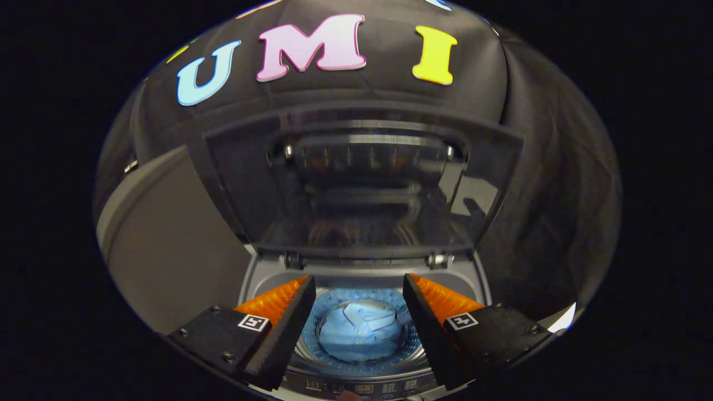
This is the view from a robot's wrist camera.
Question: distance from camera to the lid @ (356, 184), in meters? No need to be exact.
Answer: 0.19 meters.

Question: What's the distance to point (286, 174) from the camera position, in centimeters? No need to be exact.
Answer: 19 centimeters.

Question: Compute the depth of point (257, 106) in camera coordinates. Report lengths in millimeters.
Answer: 467 millimeters.

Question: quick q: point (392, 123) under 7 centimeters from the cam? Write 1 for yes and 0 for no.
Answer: 0

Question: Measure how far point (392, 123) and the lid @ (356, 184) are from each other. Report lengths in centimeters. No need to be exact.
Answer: 8 centimeters.

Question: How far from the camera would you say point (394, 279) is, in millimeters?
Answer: 249 millimeters.

